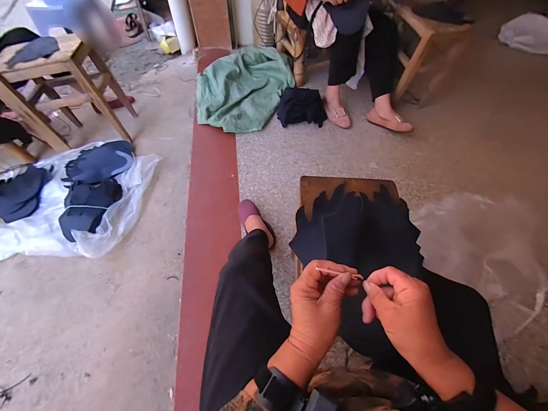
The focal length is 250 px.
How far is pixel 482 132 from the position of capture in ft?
4.085

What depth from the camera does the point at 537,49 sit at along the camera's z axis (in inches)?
63.03

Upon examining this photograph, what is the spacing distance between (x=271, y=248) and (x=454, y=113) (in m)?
1.217

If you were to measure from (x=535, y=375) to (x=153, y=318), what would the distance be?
1146 mm

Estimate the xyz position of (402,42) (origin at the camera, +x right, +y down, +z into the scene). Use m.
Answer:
(0.700, -0.888, 1.379)

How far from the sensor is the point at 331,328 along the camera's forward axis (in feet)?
0.982

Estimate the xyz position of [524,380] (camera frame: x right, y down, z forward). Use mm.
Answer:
(695, 487, 704)

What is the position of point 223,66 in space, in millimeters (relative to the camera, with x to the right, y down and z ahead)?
(-286, -785, 1429)

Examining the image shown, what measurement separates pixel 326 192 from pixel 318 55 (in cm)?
143.5

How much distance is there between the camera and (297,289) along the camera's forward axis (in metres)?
0.319

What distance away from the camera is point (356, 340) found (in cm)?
41.2

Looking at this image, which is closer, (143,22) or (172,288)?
(172,288)

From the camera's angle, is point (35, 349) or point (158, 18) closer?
point (35, 349)

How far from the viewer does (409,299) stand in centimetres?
28.8

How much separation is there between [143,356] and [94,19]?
2.111 m

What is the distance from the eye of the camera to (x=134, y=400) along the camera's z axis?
2.398 feet

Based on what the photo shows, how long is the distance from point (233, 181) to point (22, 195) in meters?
0.947

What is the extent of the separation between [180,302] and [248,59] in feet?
4.406

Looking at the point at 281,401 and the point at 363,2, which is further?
the point at 363,2

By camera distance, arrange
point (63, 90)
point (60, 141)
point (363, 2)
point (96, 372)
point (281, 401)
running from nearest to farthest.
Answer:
1. point (281, 401)
2. point (96, 372)
3. point (363, 2)
4. point (60, 141)
5. point (63, 90)

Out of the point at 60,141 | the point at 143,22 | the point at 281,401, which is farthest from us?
the point at 143,22

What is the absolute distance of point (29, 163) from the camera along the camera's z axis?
4.045 feet

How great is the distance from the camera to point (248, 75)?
149.1 centimetres
